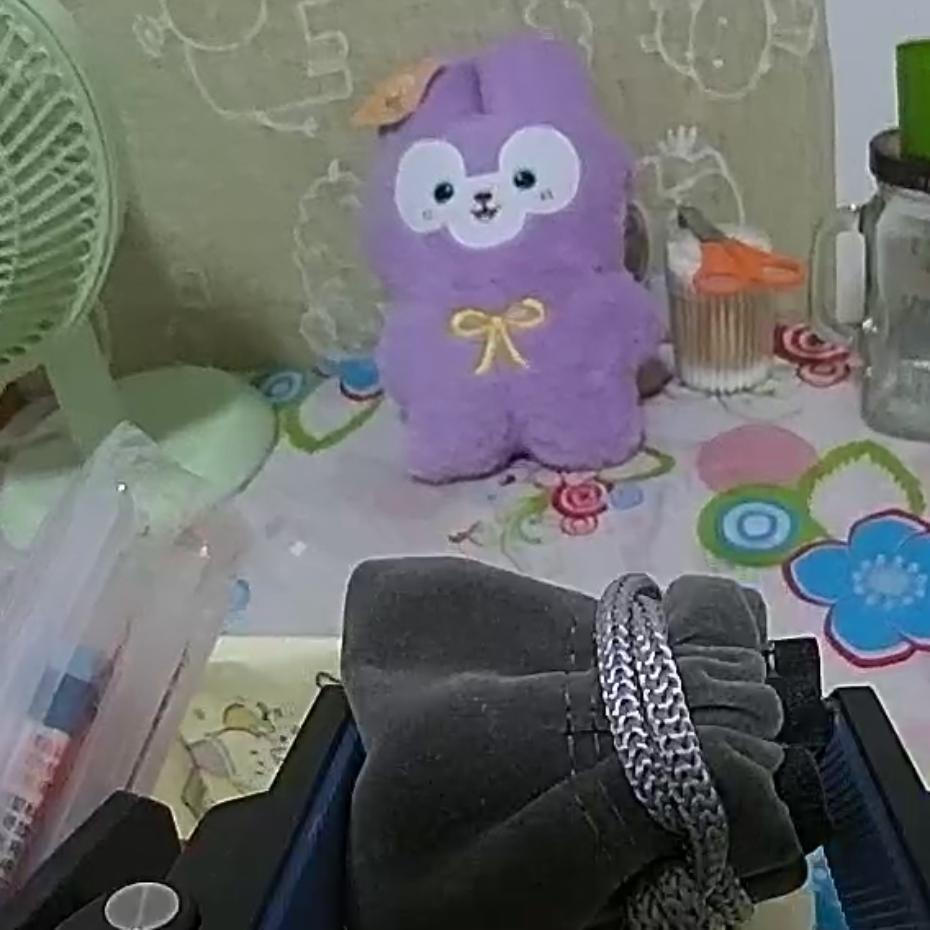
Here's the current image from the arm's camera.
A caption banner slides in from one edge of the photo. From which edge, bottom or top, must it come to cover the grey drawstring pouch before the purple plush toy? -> bottom
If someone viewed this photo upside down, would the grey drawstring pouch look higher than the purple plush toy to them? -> yes
